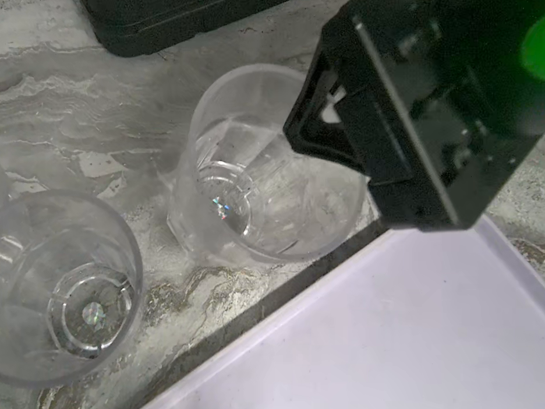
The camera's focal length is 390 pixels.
[request] Point x=430, y=106 is it farther from camera than point x=154, y=114?
[reply] No
[request] Along the viewing direction, how far away is point x=259, y=20?
[reply] 349 mm
[request] which one is more distant point x=115, y=361 or point x=78, y=113
[reply] Point x=78, y=113
[request] Distance from point x=78, y=113 to point x=186, y=288?
[reply] 154 mm
[request] camera to point x=73, y=155 distance pls
[reply] 274 mm
[request] Point x=186, y=288 — depth?
[reply] 253 mm
